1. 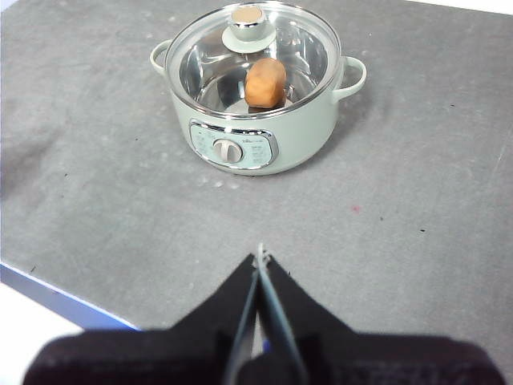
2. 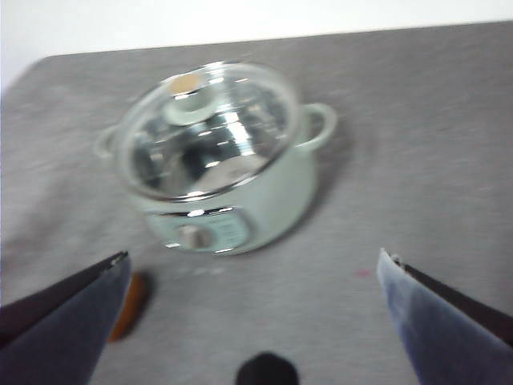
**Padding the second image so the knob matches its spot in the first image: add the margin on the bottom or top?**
bottom

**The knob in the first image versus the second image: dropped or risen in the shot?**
risen

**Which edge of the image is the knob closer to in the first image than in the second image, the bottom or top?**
top

